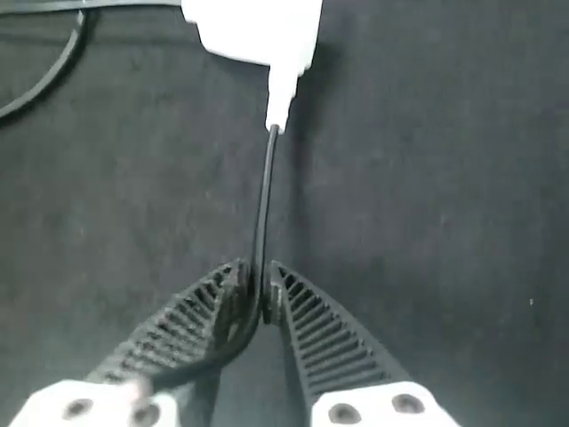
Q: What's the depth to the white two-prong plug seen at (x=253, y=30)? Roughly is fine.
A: 6 inches.
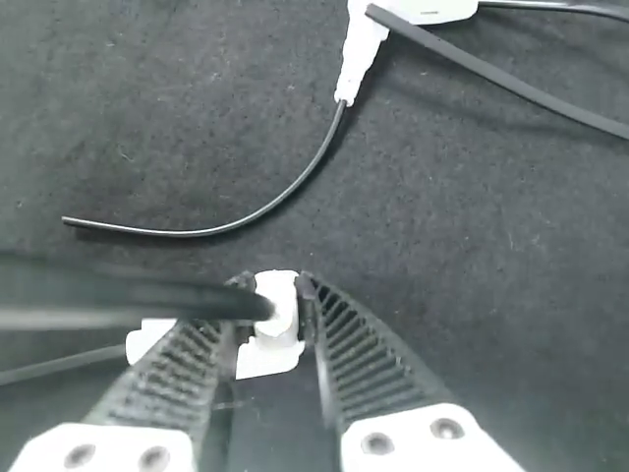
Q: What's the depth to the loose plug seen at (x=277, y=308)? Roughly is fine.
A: 5 inches.
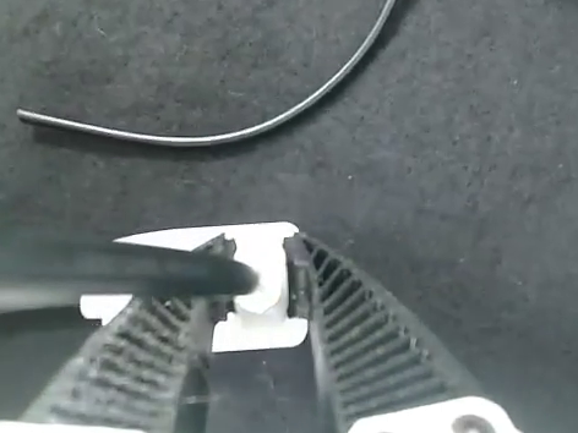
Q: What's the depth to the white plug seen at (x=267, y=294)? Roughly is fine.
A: 5 inches.
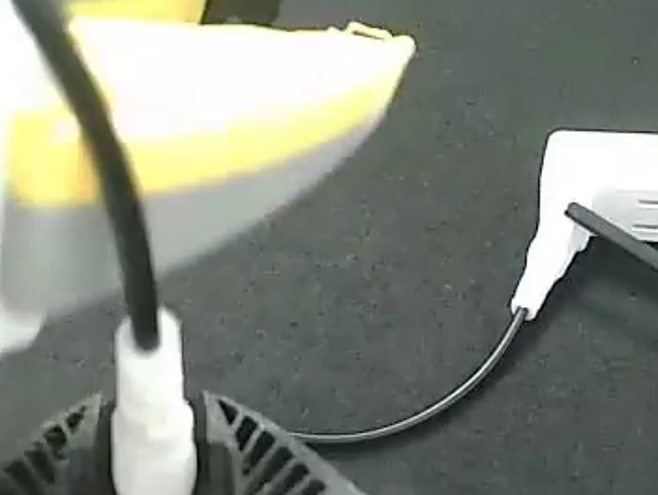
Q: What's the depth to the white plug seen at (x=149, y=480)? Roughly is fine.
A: 4 inches.
